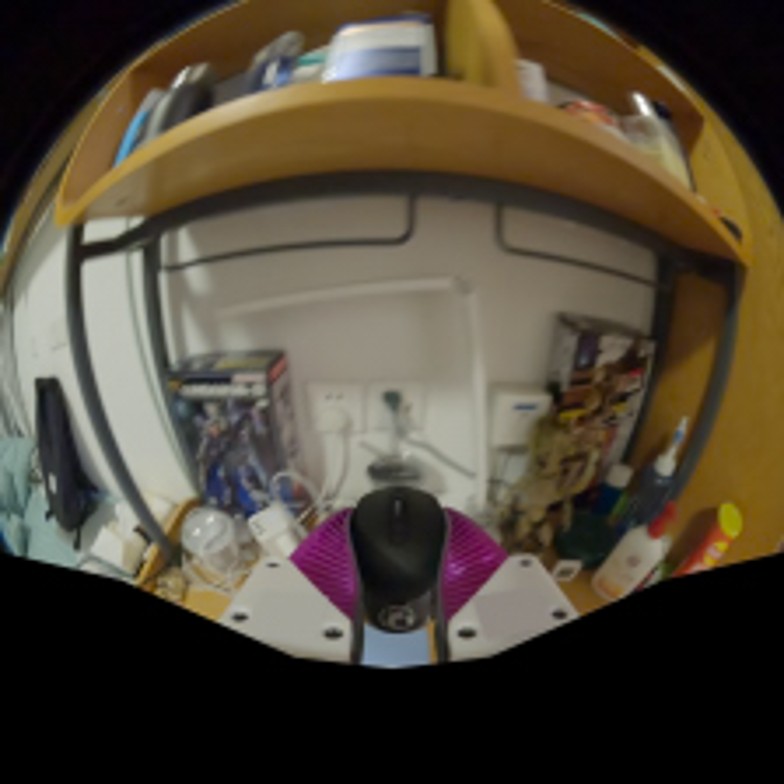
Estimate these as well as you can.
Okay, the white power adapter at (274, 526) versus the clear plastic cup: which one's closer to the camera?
The clear plastic cup.
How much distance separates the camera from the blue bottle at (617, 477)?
~41.5 centimetres.
